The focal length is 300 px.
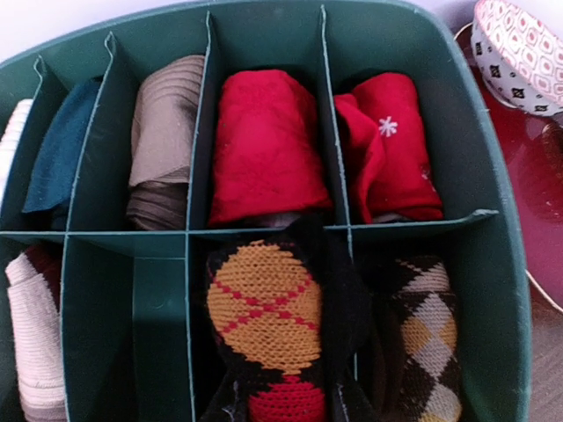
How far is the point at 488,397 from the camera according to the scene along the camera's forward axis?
8.6cm

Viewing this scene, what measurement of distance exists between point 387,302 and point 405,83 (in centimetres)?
11.9

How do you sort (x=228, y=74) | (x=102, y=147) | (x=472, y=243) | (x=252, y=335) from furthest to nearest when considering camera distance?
(x=228, y=74), (x=102, y=147), (x=472, y=243), (x=252, y=335)

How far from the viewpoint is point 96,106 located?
12.6 cm

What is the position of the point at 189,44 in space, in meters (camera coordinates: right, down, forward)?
(-0.054, -0.093, 0.146)

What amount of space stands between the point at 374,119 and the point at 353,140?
0.03 meters

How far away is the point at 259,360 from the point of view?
0.213 ft

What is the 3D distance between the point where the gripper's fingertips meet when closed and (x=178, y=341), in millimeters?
91

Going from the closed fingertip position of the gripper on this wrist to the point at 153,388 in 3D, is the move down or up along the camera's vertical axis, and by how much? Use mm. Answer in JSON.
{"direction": "down", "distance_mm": 53}

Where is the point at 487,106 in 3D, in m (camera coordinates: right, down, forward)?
(0.170, -0.085, 0.201)

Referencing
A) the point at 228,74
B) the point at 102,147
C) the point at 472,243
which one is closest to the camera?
the point at 472,243

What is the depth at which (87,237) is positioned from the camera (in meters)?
0.11

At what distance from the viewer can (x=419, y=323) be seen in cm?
10.9

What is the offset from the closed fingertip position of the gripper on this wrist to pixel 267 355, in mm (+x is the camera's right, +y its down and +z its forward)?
(-6, -20, -27)

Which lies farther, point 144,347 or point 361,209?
point 144,347

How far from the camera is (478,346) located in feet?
0.33

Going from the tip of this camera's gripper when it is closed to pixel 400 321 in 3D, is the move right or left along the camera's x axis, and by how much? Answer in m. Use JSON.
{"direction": "right", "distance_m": 0.047}

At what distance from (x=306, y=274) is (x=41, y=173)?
158 mm

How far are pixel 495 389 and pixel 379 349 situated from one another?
0.178 ft

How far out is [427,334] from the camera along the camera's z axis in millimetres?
105

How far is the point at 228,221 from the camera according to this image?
0.12 m

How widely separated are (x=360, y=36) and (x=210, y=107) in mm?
90

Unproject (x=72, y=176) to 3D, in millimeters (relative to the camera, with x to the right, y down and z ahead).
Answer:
(-112, -17, 129)

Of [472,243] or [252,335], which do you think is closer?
[252,335]

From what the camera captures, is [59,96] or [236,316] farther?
[59,96]

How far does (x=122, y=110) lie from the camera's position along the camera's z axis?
149 millimetres
